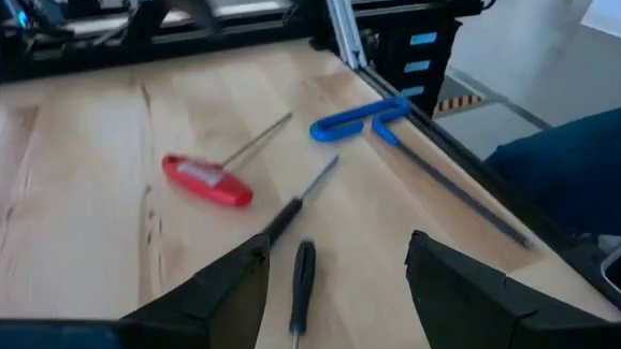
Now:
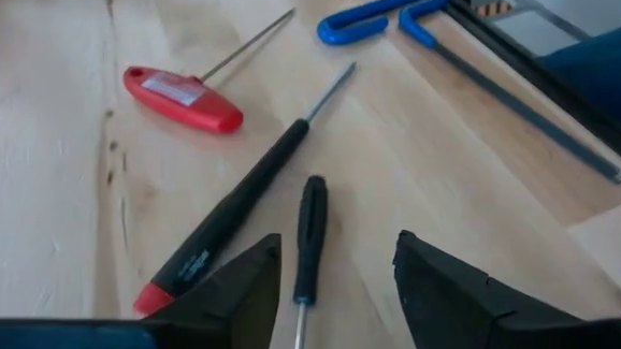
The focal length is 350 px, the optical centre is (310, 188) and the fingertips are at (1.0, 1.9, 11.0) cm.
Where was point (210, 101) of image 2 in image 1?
[228, 182]
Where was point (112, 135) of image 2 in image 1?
[150, 206]
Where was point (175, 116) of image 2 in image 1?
[202, 193]
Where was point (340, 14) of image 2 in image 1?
[327, 118]
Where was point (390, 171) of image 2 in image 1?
[363, 238]
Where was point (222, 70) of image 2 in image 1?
[237, 158]
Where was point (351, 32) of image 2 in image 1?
[336, 132]
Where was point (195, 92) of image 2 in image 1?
[217, 175]
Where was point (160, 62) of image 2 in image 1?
[188, 150]
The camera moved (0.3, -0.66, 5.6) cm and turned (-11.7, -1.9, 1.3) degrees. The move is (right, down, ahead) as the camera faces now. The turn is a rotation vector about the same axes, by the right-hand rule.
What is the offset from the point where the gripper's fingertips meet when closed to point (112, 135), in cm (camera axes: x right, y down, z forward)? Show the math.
In image 1: (150, 206)
Lens distortion: small
Without the rotation = (150, 206) rotated by (11.7, 1.9, -1.3) degrees = (162, 138)
Disparity in x = 162 − 112 = 50 px
Pixels from centre = 162 − 310 = -148 px
Depth = (focal length × move right − pixels from centre × move ahead) / disparity = (350 × 0.3 − (-148) × 5.6) / 50 = (105 − (-828.8)) / 50 = 933.8 / 50 = 18.7 cm
Right of the camera = (x − centre x) × depth / focal length = (112 − 310) × 18.7 / 350 = -10.6 cm
Down from the camera = (y − centre y) × depth / focal length = (135 − 188) × 18.7 / 350 = -2.8 cm
Offset = (right, down, depth) − fingertips = (-10.6, -2.8, 18.7) − (1.0, 1.9, 11.0) = (-11.6, -4.7, 7.7) cm
Would the fingertips close on that exact spot? no
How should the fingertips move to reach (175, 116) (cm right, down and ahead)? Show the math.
In image 1: (202, 193)
Lens distortion: small
Without the rotation = (202, 193) rotated by (11.7, 1.9, -1.3) degrees = (212, 123)
Disparity in x = 212 − 175 = 37 px
Pixels from centre = 212 − 310 = -98 px
Depth = (focal length × move right − pixels from centre × move ahead) / disparity = (350 × 0.3 − (-98) × 5.6) / 37 = (105 − (-548.8)) / 37 = 653.8 / 37 = 17.7 cm
Right of the camera = (x − centre x) × depth / focal length = (175 − 310) × 17.7 / 350 = -6.8 cm
Down from the camera = (y − centre y) × depth / focal length = (116 − 188) × 17.7 / 350 = -3.6 cm
Offset = (right, down, depth) − fingertips = (-6.8, -3.6, 17.7) − (1.0, 1.9, 11.0) = (-7.8, -5.5, 6.7) cm
Would the fingertips close on that exact spot? no
